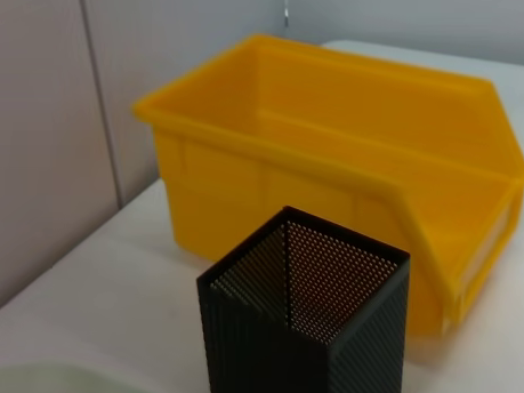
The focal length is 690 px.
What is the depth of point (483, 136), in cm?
45.0
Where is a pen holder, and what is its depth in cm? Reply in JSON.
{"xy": [306, 360], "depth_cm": 28.4}
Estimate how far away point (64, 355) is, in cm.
42.2
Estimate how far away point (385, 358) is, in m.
0.33
